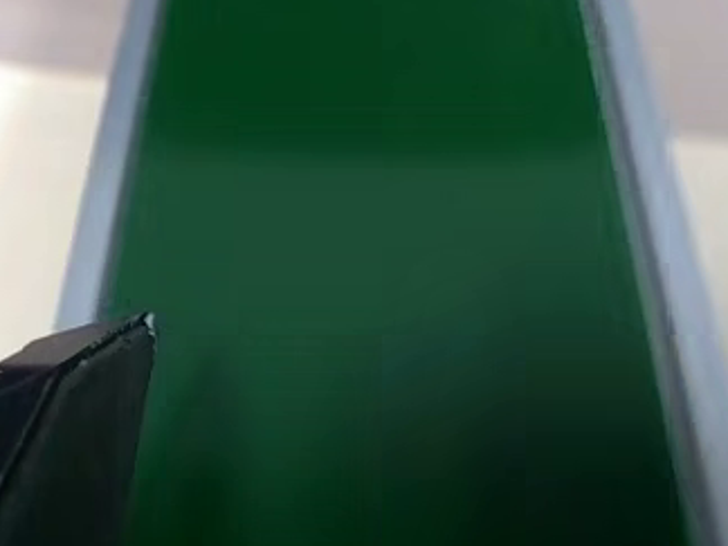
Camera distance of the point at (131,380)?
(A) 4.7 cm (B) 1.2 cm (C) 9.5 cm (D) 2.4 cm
(C) 9.5 cm
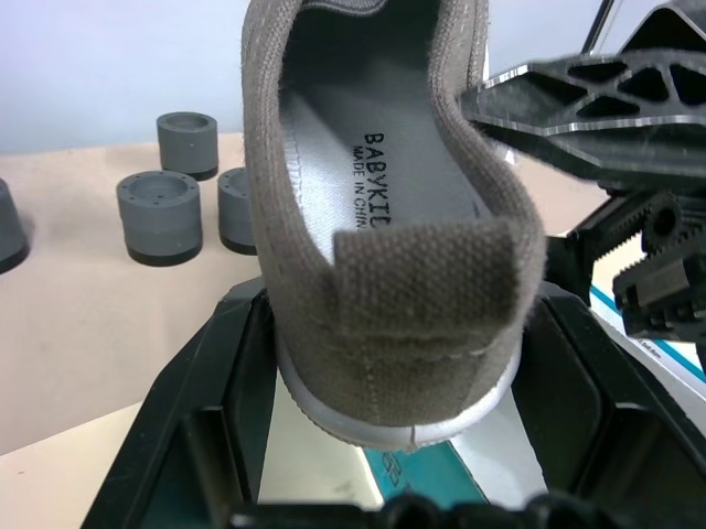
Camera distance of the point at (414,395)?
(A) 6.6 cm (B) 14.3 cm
(A) 6.6 cm
